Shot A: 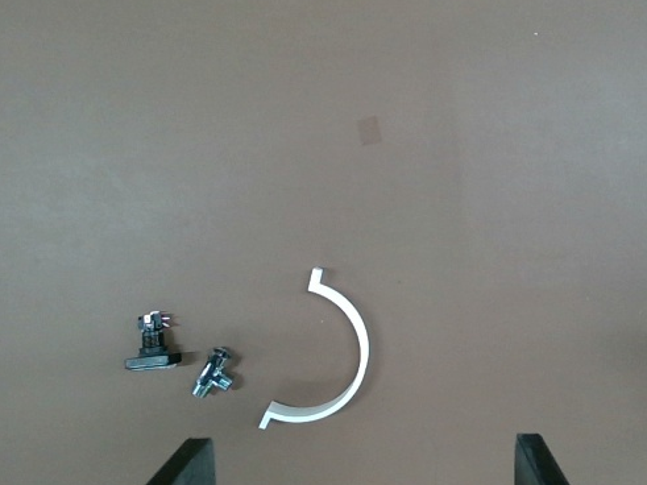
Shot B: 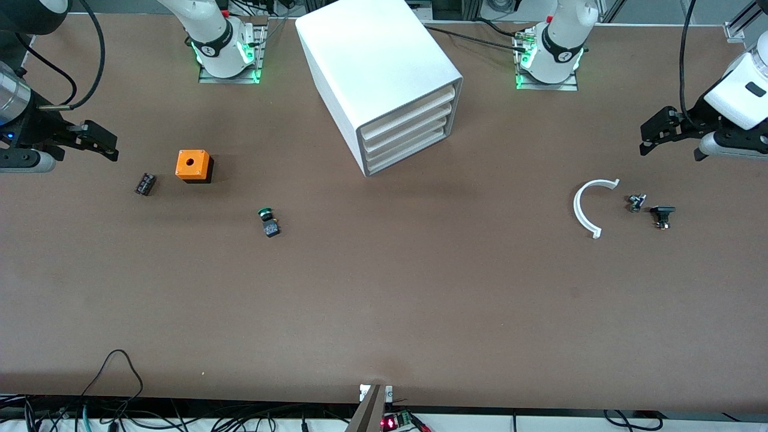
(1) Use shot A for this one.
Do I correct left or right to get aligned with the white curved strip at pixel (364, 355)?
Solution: Left.
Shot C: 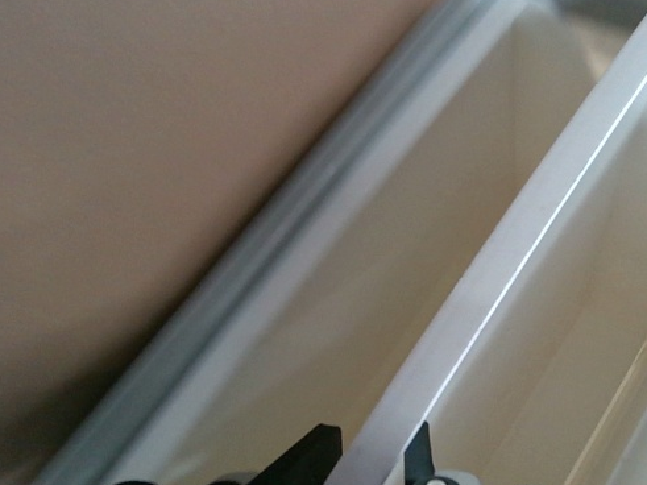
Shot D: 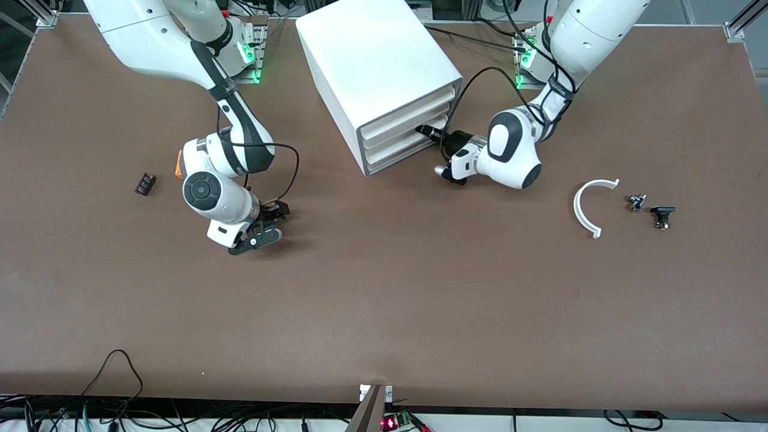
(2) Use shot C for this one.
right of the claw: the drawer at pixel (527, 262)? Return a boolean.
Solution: True
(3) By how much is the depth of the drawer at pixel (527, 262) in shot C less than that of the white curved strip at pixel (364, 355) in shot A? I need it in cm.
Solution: 43.3 centimetres.
